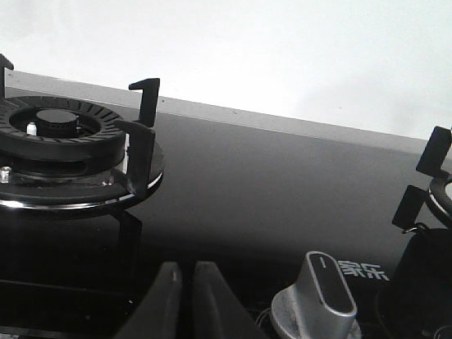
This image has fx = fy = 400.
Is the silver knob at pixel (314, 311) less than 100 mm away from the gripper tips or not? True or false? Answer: true
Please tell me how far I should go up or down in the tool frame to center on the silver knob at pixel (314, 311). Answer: down 43 mm
